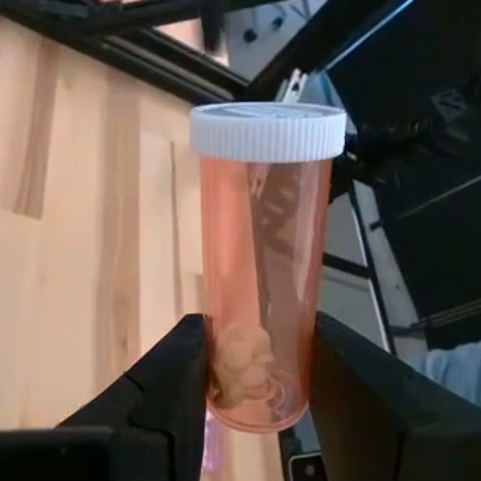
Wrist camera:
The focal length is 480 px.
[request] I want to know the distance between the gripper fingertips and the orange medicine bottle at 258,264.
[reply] Close to 1.3in.
